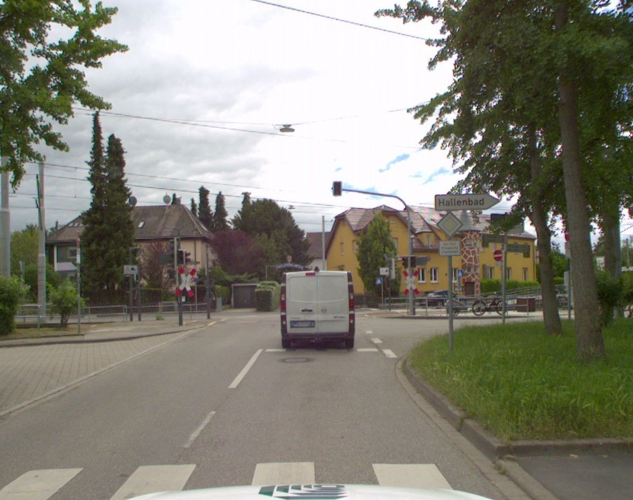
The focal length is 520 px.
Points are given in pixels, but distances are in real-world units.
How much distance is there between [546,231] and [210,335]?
10.7 m

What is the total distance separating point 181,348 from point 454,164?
9358 millimetres

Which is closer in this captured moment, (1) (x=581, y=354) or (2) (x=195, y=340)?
(1) (x=581, y=354)

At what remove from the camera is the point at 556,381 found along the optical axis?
223 inches

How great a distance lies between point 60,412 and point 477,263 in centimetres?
5700

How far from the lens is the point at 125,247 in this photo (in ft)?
142

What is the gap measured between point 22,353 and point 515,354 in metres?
12.8

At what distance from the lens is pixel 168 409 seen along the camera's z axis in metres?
6.50

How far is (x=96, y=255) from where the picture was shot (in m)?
39.7

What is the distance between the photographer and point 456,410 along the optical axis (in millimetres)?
5897

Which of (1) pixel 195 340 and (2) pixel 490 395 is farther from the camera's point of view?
(1) pixel 195 340

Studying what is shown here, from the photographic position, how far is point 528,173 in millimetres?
13475

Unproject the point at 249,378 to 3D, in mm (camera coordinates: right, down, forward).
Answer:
(-1153, 2157, 8710)

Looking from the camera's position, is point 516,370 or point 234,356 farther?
point 234,356

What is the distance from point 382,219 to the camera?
176ft

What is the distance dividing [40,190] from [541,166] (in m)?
27.3

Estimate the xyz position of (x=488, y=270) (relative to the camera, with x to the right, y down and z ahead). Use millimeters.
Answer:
(20555, 2596, 64198)

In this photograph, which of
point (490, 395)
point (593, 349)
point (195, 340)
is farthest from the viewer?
point (195, 340)

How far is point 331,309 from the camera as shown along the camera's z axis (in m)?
12.4

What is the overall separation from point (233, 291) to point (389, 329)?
3438cm

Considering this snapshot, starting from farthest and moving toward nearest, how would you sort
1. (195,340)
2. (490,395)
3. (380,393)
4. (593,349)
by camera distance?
1. (195,340)
2. (593,349)
3. (380,393)
4. (490,395)

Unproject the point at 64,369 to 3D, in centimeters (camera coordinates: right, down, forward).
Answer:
(-527, 245, 1054)

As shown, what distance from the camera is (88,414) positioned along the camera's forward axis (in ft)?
21.4
